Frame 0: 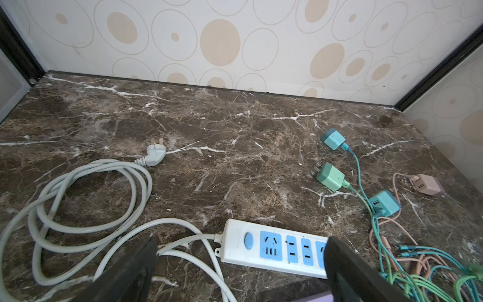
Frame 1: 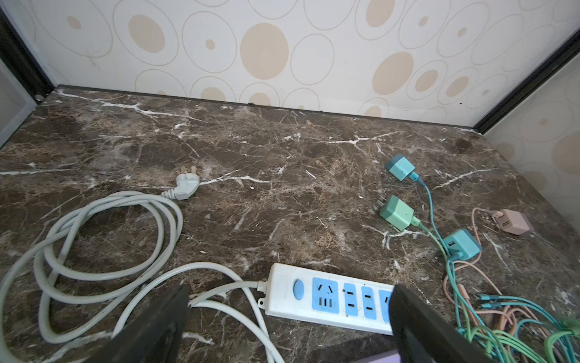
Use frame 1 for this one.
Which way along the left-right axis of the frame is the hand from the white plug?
right
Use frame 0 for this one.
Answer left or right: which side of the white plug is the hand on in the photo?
right
